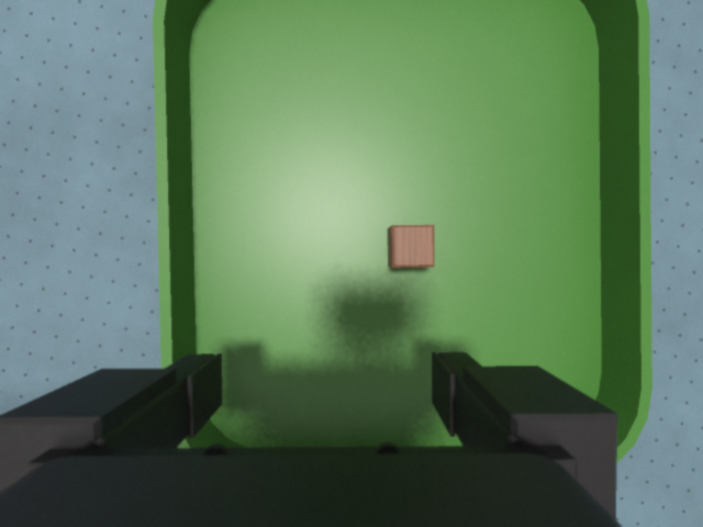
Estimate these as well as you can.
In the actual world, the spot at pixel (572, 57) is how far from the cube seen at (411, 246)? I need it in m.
0.148 m

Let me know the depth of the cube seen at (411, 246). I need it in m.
0.171 m

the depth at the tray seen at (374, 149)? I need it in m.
0.192 m

